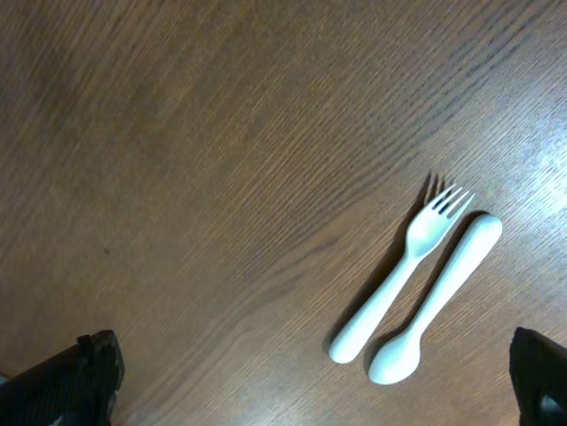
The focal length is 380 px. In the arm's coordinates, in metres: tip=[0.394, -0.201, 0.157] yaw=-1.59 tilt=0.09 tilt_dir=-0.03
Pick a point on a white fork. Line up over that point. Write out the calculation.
White fork: at (431, 224)
Going straight down, the gripper lands at: (307, 182)
Gap right in the picture ≈ 0.083 m
Gap up in the picture ≈ -0.027 m
Picture right, in the arm's axes = (cos(yaw), sin(yaw)) = (cos(-1.59), sin(-1.59)) = (-0.019, -1.000)
Picture up, in the arm's axes = (-sin(yaw), cos(yaw)) = (1.000, -0.019)
Move = gap right · picture right + gap up · picture up = 0.083 · (-0.019, -1.000) + (-0.027) · (1.000, -0.019) = (-0.029, -0.082) m
Target = tip + move = (0.394, -0.201) + (-0.029, -0.082) = (0.365, -0.283) m
Distance to move = √((-0.029)² + (-0.082)²) = 0.087 m
Already lined up (within 0.02 m)? 0.087 ≥ 0.02, so no
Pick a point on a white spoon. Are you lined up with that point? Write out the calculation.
White spoon: at (397, 356)
Going straight down, the gripper lands at: (307, 182)
Gap right in the picture ≈ 0.070 m
Gap up in the picture ≈ -0.136 m
Picture right, in the arm's axes = (cos(yaw), sin(yaw)) = (cos(-1.59), sin(-1.59)) = (-0.019, -1.000)
Picture up, in the arm's axes = (-sin(yaw), cos(yaw)) = (1.000, -0.019)
Move = gap right · picture right + gap up · picture up = 0.070 · (-0.019, -1.000) + (-0.136) · (1.000, -0.019) = (-0.137, -0.067) m
Target = tip + move = (0.394, -0.201) + (-0.137, -0.067) = (0.257, -0.268) m
Distance to move = √((-0.137)² + (-0.067)²) = 0.153 m
Lined up (within 0.02 m)? 0.153 ≥ 0.02, so no
